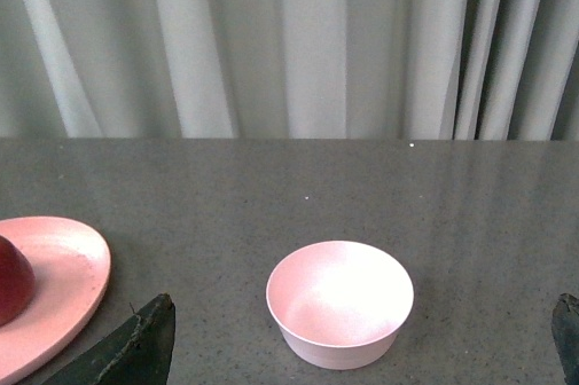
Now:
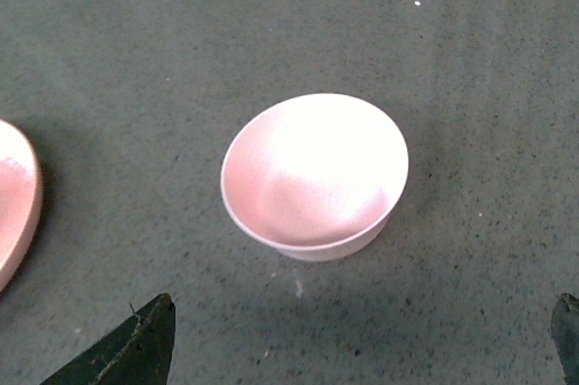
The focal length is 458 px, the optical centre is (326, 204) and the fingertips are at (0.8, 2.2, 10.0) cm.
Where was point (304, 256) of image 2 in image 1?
[323, 359]
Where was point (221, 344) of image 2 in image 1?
out of view
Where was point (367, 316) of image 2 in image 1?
out of view
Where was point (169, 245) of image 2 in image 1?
[204, 343]
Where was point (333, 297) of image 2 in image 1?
out of view
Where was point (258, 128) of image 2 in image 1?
[299, 257]
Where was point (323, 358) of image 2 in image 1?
out of view
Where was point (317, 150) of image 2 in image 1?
[340, 284]
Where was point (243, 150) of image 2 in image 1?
[286, 270]
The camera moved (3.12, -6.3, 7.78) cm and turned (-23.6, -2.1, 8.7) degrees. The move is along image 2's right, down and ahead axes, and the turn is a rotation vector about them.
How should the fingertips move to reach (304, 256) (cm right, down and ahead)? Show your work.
Same point in image 1: (323, 359)
Lens distortion: small
Corrected for the turn = (323, 359) rotated by (23.6, 2.1, -8.7) degrees = (348, 163)
Disparity in y = 163 - 256 = -93 px
Pixels from centre = 163 - 204 = -41 px
Depth = (focal length · move down - pixels from centre · move ahead) / disparity = (458 · (-6.3) - (-41) · 7.78) / (-93) = (-2885.4 - (-318.98)) / (-93) = -2566.42 / (-93) = 27.6 cm
Right of the camera = (x - centre x) · depth / focal length = (304 - 326) · 27.6 / 458 = -1.3 cm
Down from the camera = (y - centre y) · depth / focal length = (256 - 204) · 27.6 / 458 = 3.1 cm
Offset = (right, down, depth) - fingertips = (-1.3, 3.1, 27.6) - (0.8, 2.2, 10.0) = (-2.1, 0.9, 17.6) cm
Would closing now pinch that exact spot? no
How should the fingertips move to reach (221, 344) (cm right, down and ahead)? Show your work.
Same point in image 1: out of view, so can't triangulate
Depth ≈ 27.9 cm
Right of the camera = (x - centre x) · depth / focal length = (221 - 326) · 27.9 / 458 = -6.4 cm
Down from the camera = (y - centre y) · depth / focal length = (344 - 204) · 27.9 / 458 = 8.5 cm
Offset = (right, down, depth) - fingertips = (-6.4, 8.5, 27.9) - (0.8, 2.2, 10.0) = (-7.2, 6.3, 17.9) cm
Would closing now pinch that exact spot? no
